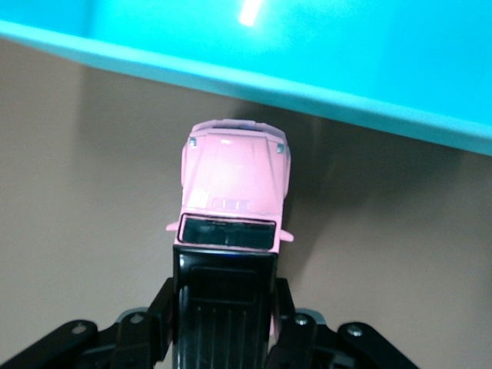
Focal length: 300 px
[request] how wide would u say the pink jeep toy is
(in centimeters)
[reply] 5.2 centimetres.
